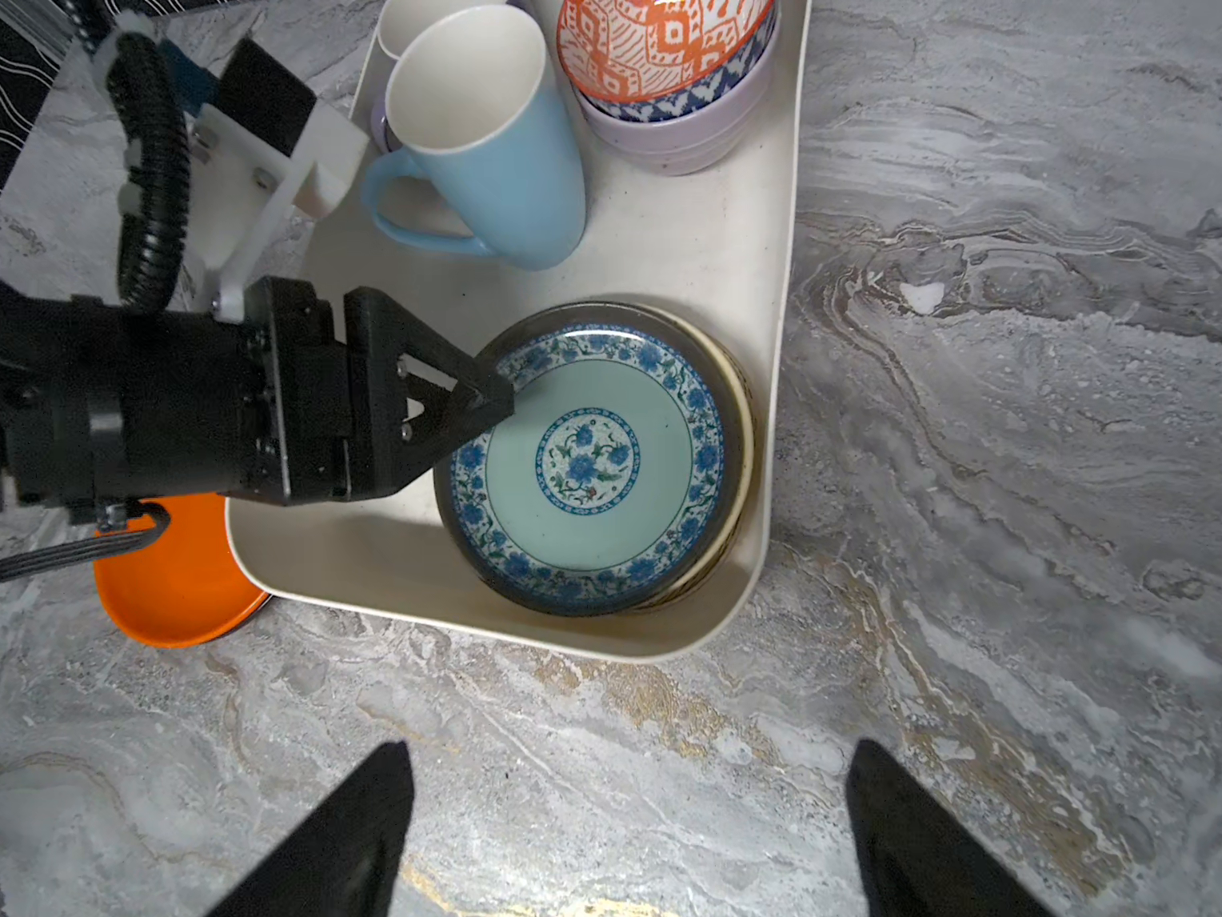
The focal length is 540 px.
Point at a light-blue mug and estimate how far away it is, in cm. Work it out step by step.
Pixel: (501, 166)
Endpoints: (385, 111), (578, 149)
Apparent size = √((578 - 385)² + (149 - 111)²) = 197 px
Actual size ≈ 9.4 cm
Distance = focal length × actual size / apparent size = 540 × 9.4 / 197 = 25.8 cm
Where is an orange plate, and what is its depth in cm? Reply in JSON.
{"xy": [169, 582], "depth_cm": 33.7}
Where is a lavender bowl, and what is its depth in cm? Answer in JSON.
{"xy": [683, 125], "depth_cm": 27.1}
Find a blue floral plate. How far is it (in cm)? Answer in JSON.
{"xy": [601, 490], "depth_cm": 27.0}
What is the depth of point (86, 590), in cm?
36.7
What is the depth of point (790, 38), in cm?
27.1
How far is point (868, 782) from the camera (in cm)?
8.8
